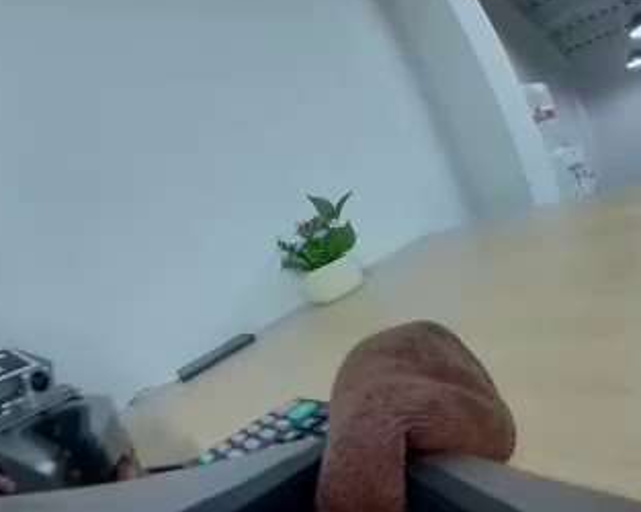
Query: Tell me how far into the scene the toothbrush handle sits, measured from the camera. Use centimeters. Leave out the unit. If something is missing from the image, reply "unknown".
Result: unknown
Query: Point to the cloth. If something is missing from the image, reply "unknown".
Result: (x=394, y=418)
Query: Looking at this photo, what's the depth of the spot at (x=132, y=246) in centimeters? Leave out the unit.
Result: 58.6
